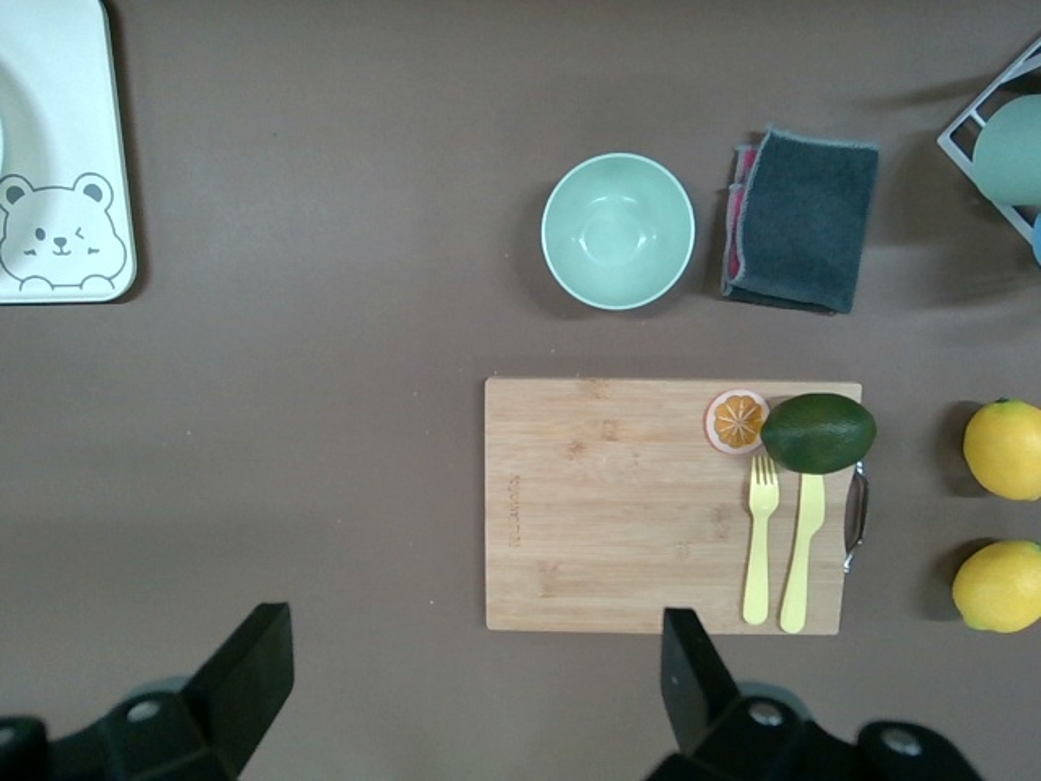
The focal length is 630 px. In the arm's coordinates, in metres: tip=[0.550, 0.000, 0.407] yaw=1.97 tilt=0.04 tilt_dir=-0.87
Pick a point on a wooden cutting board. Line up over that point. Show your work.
Wooden cutting board: pixel (620, 521)
Where the gripper would land: (526, 402)
Offset right in the picture ≈ 0.085 m
Offset up in the picture ≈ -0.108 m
Picture right, in the arm's axes = (cos(yaw), sin(yaw)) = (cos(1.97), sin(1.97)) = (-0.389, 0.921)
Picture up, in the arm's axes = (-sin(yaw), cos(yaw)) = (-0.921, -0.389)
Move = offset right × picture right + offset up × picture up = 0.085 × (-0.389, 0.921) + (-0.108) × (-0.921, -0.389) = (0.066, 0.120) m
Target = tip + move = (0.550, 0.000) + (0.066, 0.120) = (0.616, 0.120) m
Distance to move = √(0.066² + 0.120²) = 0.137 m
Lined up before moving (within 0.02 m)? 0.137 ≥ 0.02, so no
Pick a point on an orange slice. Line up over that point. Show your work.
Orange slice: pixel (736, 415)
Where the gripper would land: (526, 402)
Offset right in the picture ≈ 0.182 m
Offset up in the picture ≈ -0.011 m
Picture right, in the arm's axes = (cos(yaw), sin(yaw)) = (cos(1.97), sin(1.97)) = (-0.389, 0.921)
Picture up, in the arm's axes = (-sin(yaw), cos(yaw)) = (-0.921, -0.389)
Move = offset right × picture right + offset up × picture up = 0.182 × (-0.389, 0.921) + (-0.011) × (-0.921, -0.389) = (-0.061, 0.172) m
Target = tip + move = (0.550, 0.000) + (-0.061, 0.172) = (0.489, 0.172) m
Distance to move = √((-0.061)² + 0.172²) = 0.182 m
Lined up before moving (within 0.02 m)? 0.182 ≥ 0.02, so no
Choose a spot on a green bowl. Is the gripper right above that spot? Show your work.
Green bowl: pixel (620, 212)
Where the gripper would land: (526, 402)
Offset right in the picture ≈ 0.080 m
Offset up in the picture ≈ 0.162 m
Picture right, in the arm's axes = (cos(yaw), sin(yaw)) = (cos(1.97), sin(1.97)) = (-0.389, 0.921)
Picture up, in the arm's axes = (-sin(yaw), cos(yaw)) = (-0.921, -0.389)
Move = offset right × picture right + offset up × picture up = 0.080 × (-0.389, 0.921) + 0.162 × (-0.921, -0.389) = (-0.180, 0.011) m
Target = tip + move = (0.550, 0.000) + (-0.180, 0.011) = (0.370, 0.011) m
Distance to move = √((-0.180)² + 0.011²) = 0.180 m
Lined up (within 0.02 m)? 0.180 ≥ 0.02, so no
